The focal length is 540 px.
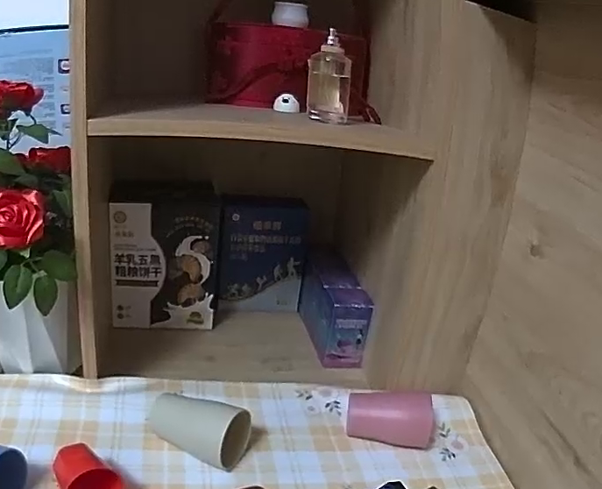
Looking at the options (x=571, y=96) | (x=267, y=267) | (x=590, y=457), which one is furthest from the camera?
(x=267, y=267)

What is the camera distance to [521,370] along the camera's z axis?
0.64 m

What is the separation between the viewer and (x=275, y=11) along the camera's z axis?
0.78m

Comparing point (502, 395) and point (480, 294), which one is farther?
point (480, 294)

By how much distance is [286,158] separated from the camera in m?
0.96

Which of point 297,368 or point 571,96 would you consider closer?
point 571,96

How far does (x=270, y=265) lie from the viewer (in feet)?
3.12

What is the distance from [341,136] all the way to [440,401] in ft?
1.28

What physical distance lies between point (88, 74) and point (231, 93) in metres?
0.27

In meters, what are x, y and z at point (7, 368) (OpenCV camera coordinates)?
(-0.398, 0.162, 0.647)

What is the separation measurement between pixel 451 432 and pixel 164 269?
49.5cm

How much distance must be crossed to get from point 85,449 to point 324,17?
0.74m

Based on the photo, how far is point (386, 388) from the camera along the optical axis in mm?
759

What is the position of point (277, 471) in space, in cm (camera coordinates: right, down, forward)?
(-2.0, 25.0, 56.7)

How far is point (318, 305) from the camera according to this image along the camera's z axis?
0.88m

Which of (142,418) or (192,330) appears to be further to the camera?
(192,330)

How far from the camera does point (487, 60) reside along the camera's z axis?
61.6cm

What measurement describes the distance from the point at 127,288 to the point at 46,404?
0.27 m

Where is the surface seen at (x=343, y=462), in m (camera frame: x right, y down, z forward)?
(0.058, 0.251, 0.603)

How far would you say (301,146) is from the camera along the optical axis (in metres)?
0.96

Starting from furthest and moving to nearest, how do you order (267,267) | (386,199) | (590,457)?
(267,267)
(386,199)
(590,457)

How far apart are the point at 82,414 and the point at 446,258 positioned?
503mm

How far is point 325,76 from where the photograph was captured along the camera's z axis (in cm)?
66.9
